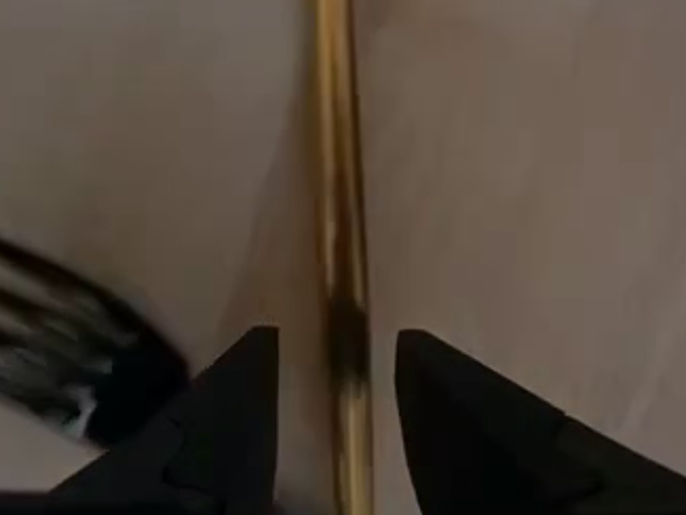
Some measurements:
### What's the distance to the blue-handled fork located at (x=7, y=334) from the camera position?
The blue-handled fork located at (x=7, y=334) has a depth from the camera of 10.3cm.

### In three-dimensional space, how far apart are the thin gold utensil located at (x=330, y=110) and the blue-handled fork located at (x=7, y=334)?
The distance from the thin gold utensil located at (x=330, y=110) to the blue-handled fork located at (x=7, y=334) is 6.2cm.

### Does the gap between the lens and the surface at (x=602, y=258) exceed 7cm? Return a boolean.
true

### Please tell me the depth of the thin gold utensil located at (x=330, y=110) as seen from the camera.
From the viewpoint of this photo, the thin gold utensil located at (x=330, y=110) is 11.1cm away.

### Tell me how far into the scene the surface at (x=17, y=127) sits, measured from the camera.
The range from the camera to the surface at (x=17, y=127) is 9.7cm.

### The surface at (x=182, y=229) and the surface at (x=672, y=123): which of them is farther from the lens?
Depth comparison of the surface at (x=182, y=229) and the surface at (x=672, y=123): the farther is the surface at (x=672, y=123).

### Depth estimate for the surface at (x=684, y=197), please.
Looking through the camera, the surface at (x=684, y=197) is about 14.5cm away.

